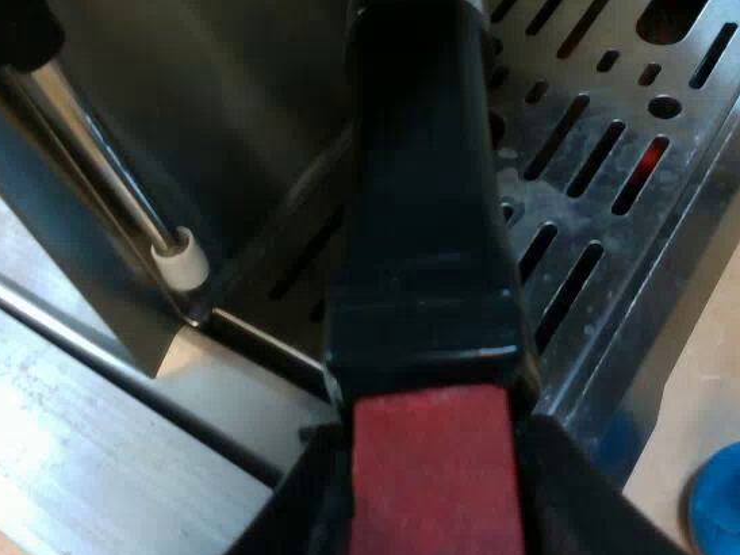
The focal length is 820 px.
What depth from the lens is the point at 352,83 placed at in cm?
13.6

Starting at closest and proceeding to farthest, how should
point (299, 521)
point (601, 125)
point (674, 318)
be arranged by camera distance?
1. point (299, 521)
2. point (674, 318)
3. point (601, 125)

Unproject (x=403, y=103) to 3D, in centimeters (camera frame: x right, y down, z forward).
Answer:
(0.5, -2.7, 12.7)

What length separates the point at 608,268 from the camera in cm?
24.7

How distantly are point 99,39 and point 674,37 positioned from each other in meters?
0.21

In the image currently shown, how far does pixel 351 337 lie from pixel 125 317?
0.497 feet

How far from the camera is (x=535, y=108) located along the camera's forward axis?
11.31 inches

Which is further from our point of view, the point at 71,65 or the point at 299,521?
the point at 71,65

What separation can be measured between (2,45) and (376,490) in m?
0.12

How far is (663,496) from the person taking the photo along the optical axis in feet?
0.86

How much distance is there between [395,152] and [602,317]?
0.14m

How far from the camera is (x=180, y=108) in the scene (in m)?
0.22

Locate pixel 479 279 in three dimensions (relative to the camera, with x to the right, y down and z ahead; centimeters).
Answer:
(1.4, 0.0, 10.6)

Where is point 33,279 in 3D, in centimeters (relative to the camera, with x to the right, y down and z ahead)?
(-11.2, 0.1, 28.0)

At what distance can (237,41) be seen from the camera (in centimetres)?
22.8

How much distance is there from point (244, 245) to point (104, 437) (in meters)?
0.07

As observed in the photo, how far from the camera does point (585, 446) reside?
0.22 metres

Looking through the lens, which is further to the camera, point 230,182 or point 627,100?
point 627,100

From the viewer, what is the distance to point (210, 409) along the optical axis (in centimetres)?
24.6

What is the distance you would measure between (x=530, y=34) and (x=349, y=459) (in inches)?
9.70

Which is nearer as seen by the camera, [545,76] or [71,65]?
[71,65]

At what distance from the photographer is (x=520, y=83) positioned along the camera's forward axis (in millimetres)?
295

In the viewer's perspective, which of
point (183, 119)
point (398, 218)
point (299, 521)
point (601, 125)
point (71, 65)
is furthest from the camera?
point (601, 125)
